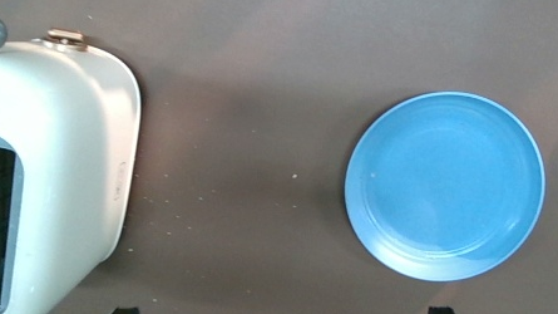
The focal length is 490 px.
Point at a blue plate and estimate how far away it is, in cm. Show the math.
Location: (444, 186)
Edges: (344, 187), (544, 187)
Size in the image = 544 - 344 = 200 px
Real size ≈ 20.3 cm
Depth = focal length × real size / size in the image = 490 × 20.3 / 200 = 49.7 cm
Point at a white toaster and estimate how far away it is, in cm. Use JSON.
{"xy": [16, 184], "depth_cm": 34.5}
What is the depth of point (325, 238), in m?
0.53
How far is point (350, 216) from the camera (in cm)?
50.0
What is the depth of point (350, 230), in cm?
52.6
